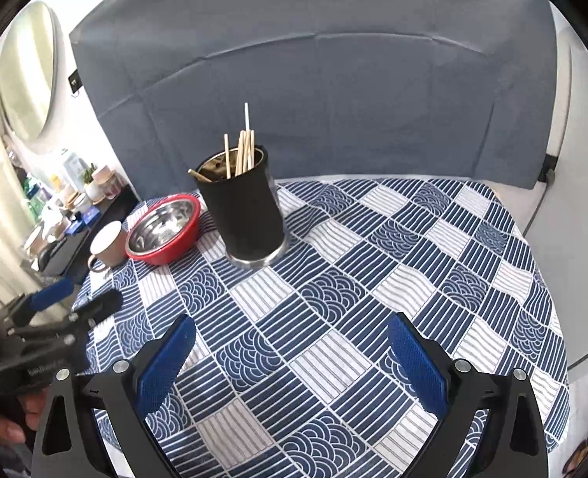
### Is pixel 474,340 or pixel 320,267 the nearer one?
pixel 474,340

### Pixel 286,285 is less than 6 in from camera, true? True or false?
false

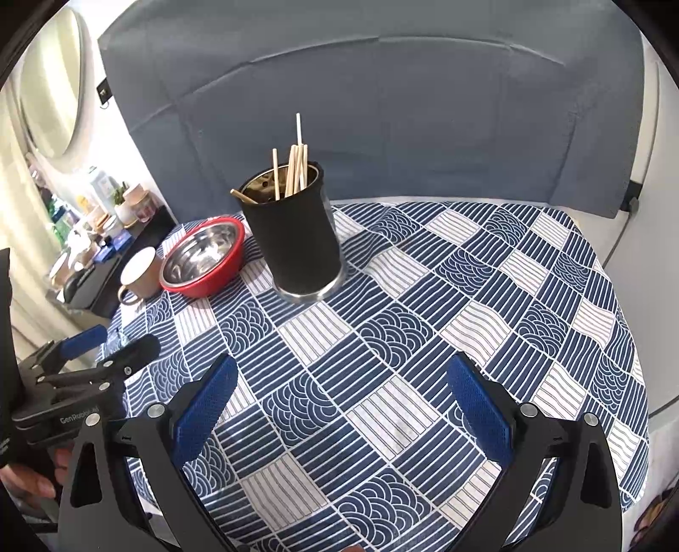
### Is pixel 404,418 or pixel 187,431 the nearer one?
pixel 187,431

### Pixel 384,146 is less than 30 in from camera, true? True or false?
true

